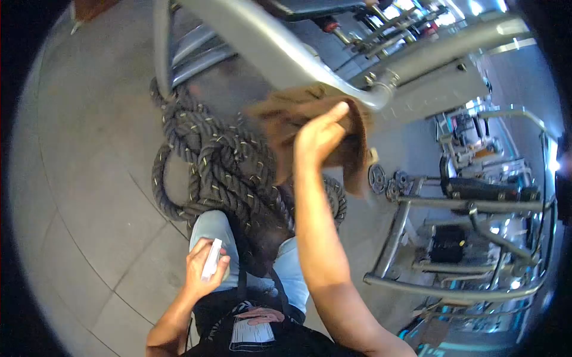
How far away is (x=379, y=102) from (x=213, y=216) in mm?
631

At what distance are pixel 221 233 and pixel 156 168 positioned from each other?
0.379 metres

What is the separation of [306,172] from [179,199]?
57.0cm

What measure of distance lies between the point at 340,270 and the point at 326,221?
96 mm

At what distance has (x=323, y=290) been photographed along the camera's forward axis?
11.03 inches

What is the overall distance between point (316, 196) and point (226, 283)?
0.378m

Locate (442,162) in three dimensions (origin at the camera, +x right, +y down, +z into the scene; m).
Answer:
(1.283, -0.129, 1.138)

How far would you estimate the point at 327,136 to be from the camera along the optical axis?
27.5 cm

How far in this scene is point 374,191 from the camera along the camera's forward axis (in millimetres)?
1225

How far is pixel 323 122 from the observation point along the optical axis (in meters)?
0.265

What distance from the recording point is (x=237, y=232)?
69.6 centimetres

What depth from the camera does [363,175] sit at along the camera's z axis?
47.43 inches

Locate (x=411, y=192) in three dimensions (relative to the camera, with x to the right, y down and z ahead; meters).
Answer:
(1.143, 0.133, 1.430)

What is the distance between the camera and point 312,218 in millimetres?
299

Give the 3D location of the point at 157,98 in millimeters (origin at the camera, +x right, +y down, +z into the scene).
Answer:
(-583, -355, 604)

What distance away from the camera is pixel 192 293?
27.0cm

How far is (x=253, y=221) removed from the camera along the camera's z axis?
73.2 centimetres
